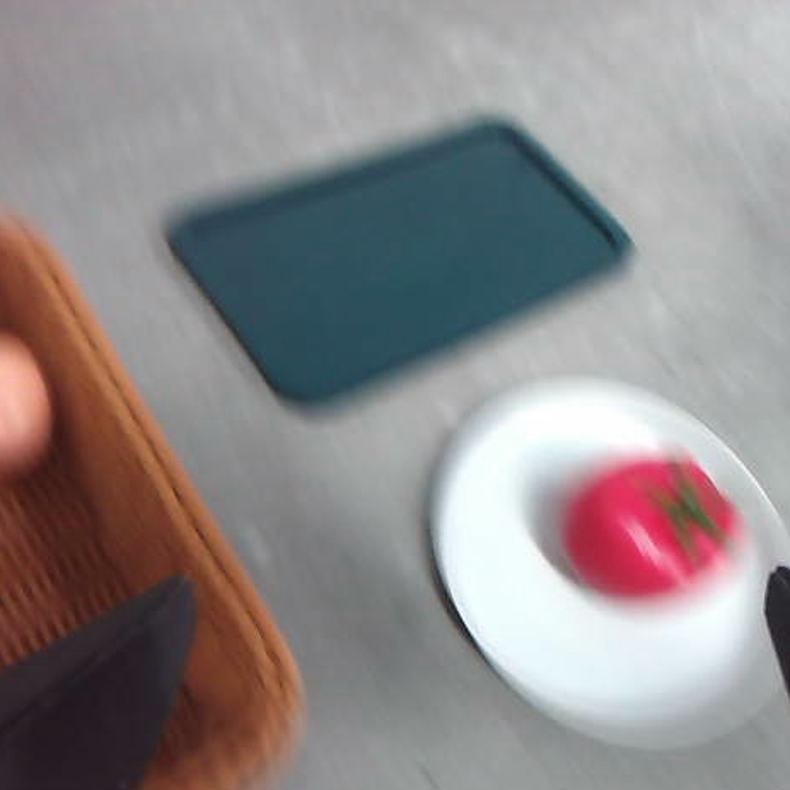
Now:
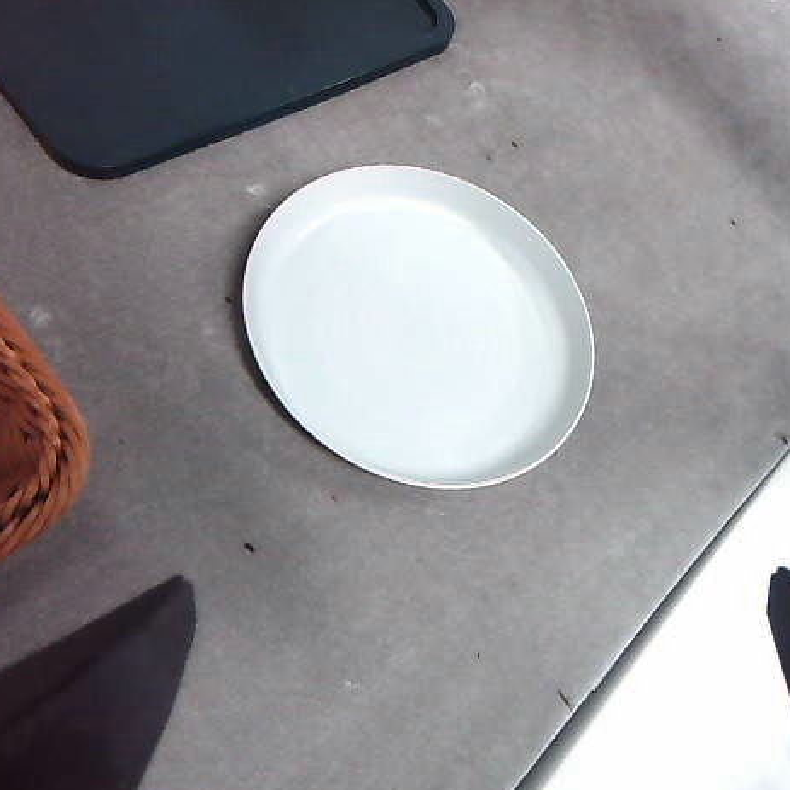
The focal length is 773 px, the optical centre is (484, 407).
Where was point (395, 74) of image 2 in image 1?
[577, 294]
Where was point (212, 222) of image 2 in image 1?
[409, 444]
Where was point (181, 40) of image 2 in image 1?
[390, 277]
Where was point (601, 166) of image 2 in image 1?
[786, 372]
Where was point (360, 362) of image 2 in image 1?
[545, 586]
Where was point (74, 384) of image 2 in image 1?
[280, 608]
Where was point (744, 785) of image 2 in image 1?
out of view
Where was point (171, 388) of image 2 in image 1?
[366, 612]
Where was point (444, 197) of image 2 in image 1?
[627, 413]
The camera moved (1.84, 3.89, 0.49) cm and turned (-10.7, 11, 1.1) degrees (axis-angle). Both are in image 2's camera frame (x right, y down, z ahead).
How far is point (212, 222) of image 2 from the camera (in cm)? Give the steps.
In image 1: (409, 444)
Lens distortion: small
Without the rotation = (409, 444) rotated by (10.7, -11, -1.1) degrees = (252, 300)
Shift in y = 300 - 222 = 78 px
Pixels from centre = 300 - 407 = -107 px
Depth = (focal length * move down - pixels from centre * move ahead) / shift = (773 * 3.89 - (-107) * 0.49) / 78 = (3006.97 - (-52.43)) / 78 = 3059.4 / 78 = 39.2 cm
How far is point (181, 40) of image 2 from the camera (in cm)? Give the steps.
In image 1: (390, 277)
Lens distortion: small
Without the rotation = (390, 277) rotated by (10.7, -11, -1.1) degrees = (220, 115)
Shift in y = 115 - 40 = 75 px
Pixels from centre = 115 - 407 = -292 px
Depth = (focal length * move down - pixels from centre * move ahead) / shift = (773 * 3.89 - (-292) * 0.49) / 75 = (3006.97 - (-143.08)) / 75 = 3150.05 / 75 = 42.0 cm
